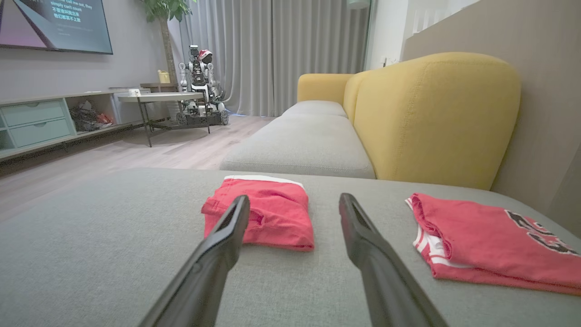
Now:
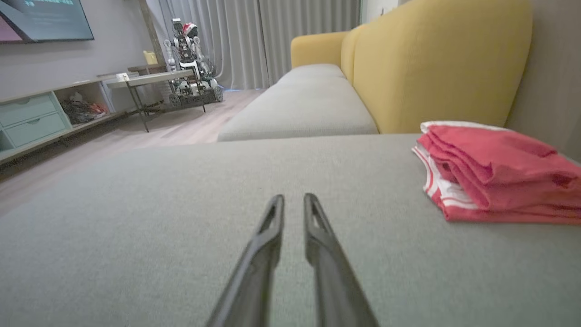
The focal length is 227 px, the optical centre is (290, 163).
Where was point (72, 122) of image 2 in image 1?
[78, 129]
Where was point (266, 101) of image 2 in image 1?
[270, 133]
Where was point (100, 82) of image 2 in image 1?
[111, 95]
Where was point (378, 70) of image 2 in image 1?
[378, 117]
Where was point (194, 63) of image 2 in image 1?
[205, 87]
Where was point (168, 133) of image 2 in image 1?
[170, 151]
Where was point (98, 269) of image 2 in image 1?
[94, 292]
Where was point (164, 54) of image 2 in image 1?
[177, 75]
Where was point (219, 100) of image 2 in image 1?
[225, 123]
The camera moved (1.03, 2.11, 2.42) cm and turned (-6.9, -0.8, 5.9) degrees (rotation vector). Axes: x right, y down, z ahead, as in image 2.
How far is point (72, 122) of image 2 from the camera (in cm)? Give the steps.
Same point in image 1: (78, 129)
Lens distortion: too large to triangulate
Depth by eye ≈ 202.1 cm
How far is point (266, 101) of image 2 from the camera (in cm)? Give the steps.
Same point in image 1: (270, 133)
Lens distortion: small
With the camera's turn undone = (270, 133) rotated by (6.9, 0.8, -5.9) degrees = (268, 107)
Disparity in y = 107 - 101 = 6 px, too small to triangulate
Depth by eye ≈ 101.7 cm
